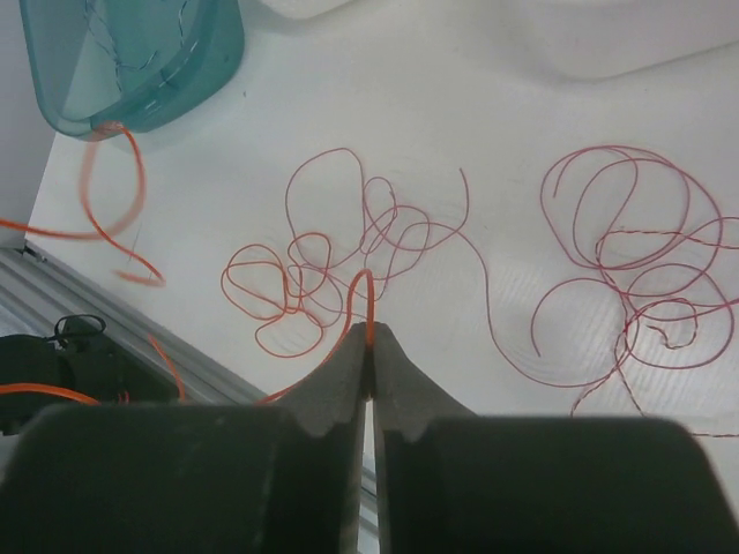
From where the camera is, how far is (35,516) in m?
0.030

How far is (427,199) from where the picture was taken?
1.274ft

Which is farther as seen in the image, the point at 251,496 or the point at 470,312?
the point at 470,312

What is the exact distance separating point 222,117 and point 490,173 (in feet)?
0.974

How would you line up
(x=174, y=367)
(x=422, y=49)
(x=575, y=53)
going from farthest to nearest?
(x=174, y=367), (x=422, y=49), (x=575, y=53)

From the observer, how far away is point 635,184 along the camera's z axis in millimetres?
327

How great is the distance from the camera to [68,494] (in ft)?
0.100

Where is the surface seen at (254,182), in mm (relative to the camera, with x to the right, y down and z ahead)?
(-120, -103, 463)

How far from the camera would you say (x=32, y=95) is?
61.1cm

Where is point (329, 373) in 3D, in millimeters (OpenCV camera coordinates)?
(-9, 20, 99)

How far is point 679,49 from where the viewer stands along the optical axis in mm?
313

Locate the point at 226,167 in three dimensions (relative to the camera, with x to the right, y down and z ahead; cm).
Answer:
(-15.3, -12.3, 47.8)

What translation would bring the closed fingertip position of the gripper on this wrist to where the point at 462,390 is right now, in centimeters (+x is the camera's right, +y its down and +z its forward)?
(7.7, 7.1, 22.0)

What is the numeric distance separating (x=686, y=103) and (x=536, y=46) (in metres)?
0.118

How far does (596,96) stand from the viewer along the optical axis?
1.113ft

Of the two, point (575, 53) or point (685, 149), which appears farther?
point (575, 53)

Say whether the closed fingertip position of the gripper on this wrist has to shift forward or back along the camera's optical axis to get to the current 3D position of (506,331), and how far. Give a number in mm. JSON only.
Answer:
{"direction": "forward", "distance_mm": 208}

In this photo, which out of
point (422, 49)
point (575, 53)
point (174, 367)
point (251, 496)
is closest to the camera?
point (251, 496)

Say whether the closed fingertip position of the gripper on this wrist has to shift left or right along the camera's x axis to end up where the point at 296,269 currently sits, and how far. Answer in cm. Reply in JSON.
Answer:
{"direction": "left", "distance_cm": 7.1}

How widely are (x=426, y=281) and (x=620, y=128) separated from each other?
0.611ft

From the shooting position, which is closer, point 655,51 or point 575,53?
point 655,51

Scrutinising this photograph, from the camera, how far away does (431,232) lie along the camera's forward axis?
38.6 cm

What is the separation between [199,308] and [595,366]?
0.385 m

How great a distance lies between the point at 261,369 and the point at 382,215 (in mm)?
195

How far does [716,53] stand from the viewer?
12.18 inches

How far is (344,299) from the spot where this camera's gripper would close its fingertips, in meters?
0.267

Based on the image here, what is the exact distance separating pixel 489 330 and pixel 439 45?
0.250 m
